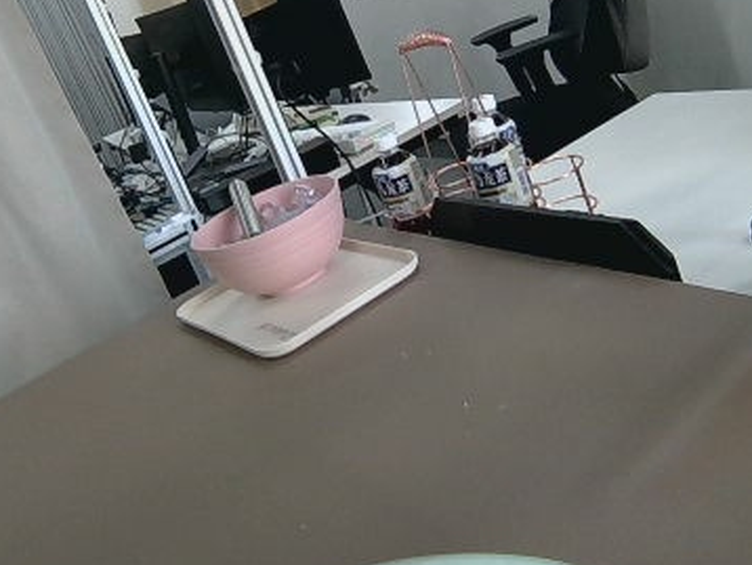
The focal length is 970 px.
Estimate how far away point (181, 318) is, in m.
1.23
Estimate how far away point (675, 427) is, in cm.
65.5
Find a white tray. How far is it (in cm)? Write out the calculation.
Position in the image: (267, 328)
Opposite edges: (210, 333), (416, 261)
Apparent size = sqrt((416 - 210)^2 + (333 - 261)^2) = 218 px
Actual size ≈ 26.5 cm
Depth = focal length * actual size / apparent size = 970 * 26.5 / 218 = 117.9 cm
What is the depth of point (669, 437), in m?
0.65
